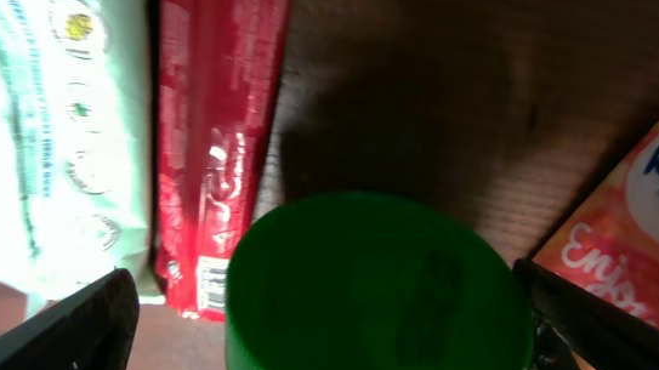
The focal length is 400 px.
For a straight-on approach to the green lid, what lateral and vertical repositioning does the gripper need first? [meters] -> 0.013 meters to the right and 0.011 meters up.
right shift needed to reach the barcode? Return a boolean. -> False
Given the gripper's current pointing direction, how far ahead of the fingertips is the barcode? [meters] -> The barcode: 0.024 meters.
